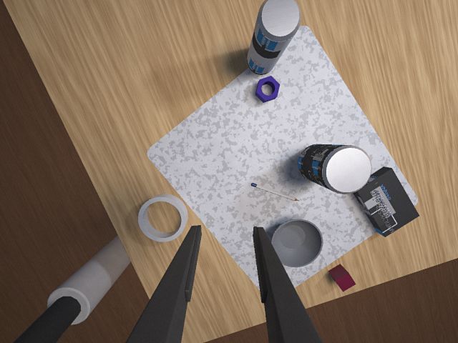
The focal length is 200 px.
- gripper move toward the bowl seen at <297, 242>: 14.5 cm to the right; 25.4 cm down; 22.5 cm forward
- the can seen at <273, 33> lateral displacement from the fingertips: 5.3 cm to the right
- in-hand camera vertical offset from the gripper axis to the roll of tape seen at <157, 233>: 22.6 cm down
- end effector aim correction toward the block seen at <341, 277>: 23.0 cm to the right; 30.5 cm down
